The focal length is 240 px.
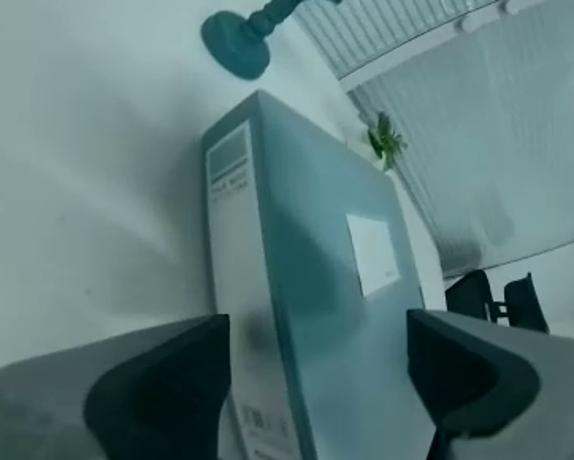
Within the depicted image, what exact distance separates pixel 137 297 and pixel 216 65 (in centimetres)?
18.2

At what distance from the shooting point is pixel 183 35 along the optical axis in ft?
0.488

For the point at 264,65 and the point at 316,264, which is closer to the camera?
the point at 316,264

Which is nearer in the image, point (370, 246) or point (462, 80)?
point (370, 246)

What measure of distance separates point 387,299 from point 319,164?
0.395ft

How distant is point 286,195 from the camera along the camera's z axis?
120 mm

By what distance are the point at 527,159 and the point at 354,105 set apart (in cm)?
52.2

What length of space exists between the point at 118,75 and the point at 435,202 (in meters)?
0.798

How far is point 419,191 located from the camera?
0.649 m

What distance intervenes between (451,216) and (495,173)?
0.218 m

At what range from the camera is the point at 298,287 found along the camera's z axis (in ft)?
0.372

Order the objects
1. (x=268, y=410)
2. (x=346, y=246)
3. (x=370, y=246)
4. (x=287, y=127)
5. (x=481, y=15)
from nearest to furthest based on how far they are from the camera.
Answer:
(x=268, y=410), (x=287, y=127), (x=346, y=246), (x=370, y=246), (x=481, y=15)

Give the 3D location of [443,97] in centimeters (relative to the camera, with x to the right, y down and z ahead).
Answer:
(33.7, -28.0, 40.2)

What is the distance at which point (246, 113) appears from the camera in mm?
123

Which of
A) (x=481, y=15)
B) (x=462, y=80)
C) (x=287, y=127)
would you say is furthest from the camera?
(x=462, y=80)

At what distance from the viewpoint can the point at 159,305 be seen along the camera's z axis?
11.4 centimetres

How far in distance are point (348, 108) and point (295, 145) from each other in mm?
351

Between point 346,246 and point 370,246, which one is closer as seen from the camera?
point 346,246

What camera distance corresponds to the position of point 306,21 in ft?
1.157

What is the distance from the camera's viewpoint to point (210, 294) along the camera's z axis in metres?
0.136

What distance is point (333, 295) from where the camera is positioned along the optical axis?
0.433 feet

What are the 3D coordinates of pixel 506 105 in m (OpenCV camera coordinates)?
(0.495, -0.266, 0.362)

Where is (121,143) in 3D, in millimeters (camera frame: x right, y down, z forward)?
(-90, -43, 111)
